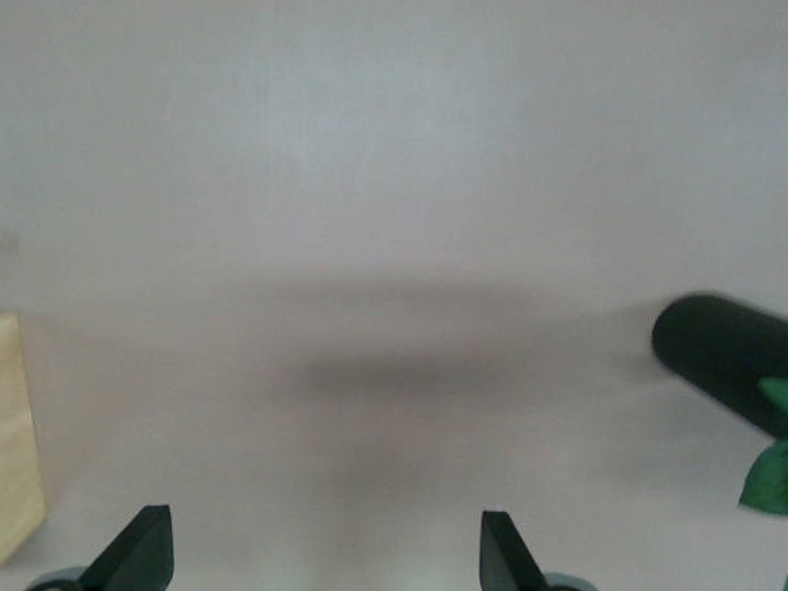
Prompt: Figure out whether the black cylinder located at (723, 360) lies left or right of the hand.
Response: right

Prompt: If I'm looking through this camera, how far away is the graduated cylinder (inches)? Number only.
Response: not visible

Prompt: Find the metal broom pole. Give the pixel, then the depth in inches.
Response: no metal broom pole in view

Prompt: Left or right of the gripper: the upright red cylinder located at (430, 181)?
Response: upright red cylinder not visible

